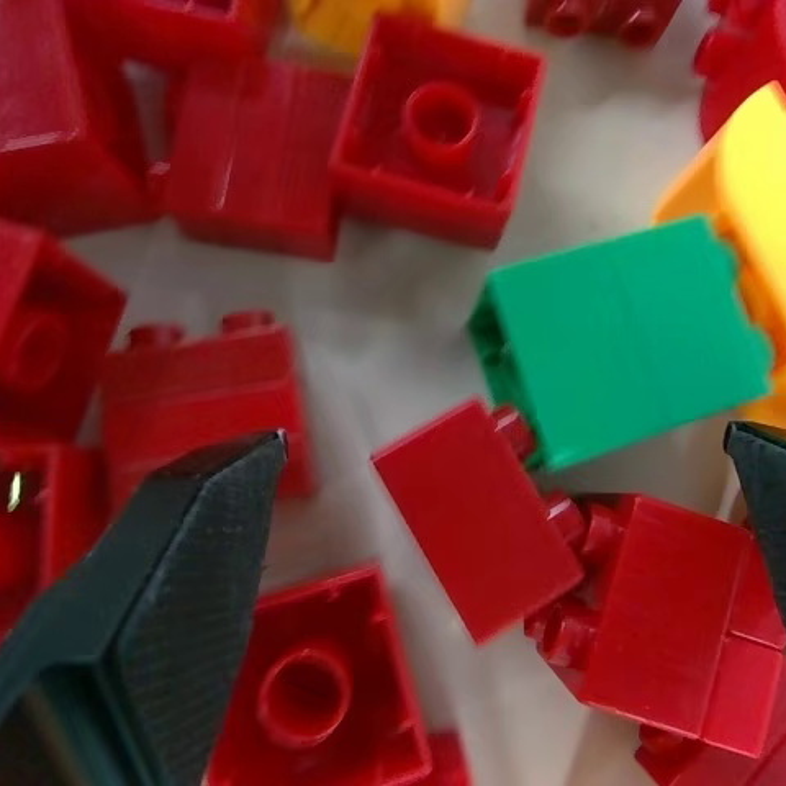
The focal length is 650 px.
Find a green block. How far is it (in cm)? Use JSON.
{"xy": [621, 339], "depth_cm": 10.0}
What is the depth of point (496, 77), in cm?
11.3
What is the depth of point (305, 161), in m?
0.108
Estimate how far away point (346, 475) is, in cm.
11.6
